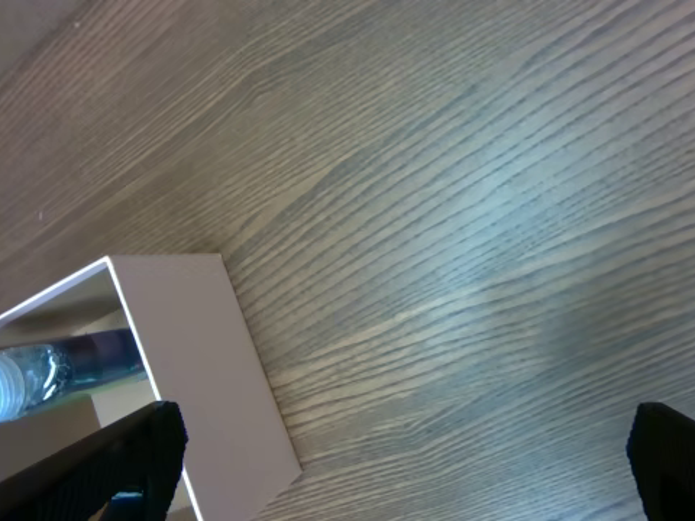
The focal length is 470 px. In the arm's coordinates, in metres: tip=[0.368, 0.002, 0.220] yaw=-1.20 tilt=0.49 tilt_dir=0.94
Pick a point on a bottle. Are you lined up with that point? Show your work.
Bottle: at (6, 384)
Going straight down, the gripper lands at: (496, 305)
Offset right in the picture ≈ -0.287 m
Offset up in the picture ≈ -0.049 m
Picture right, in the arm's axes = (cos(yaw), sin(yaw)) = (cos(-1.20), sin(-1.20)) = (0.362, -0.932)
Picture up, in the arm's axes = (-sin(yaw), cos(yaw)) = (0.932, 0.362)
Move = offset right × picture right + offset up × picture up = -0.287 × (0.362, -0.932) + (-0.049) × (0.932, 0.362) = (-0.150, 0.250) m
New position = tip + move = (0.368, 0.002) + (-0.150, 0.250) = (0.218, 0.252) m
Distance to move = √((-0.150)² + 0.250²) = 0.292 m
Lined up (within 0.02 m)? 0.292 ≥ 0.02, so no
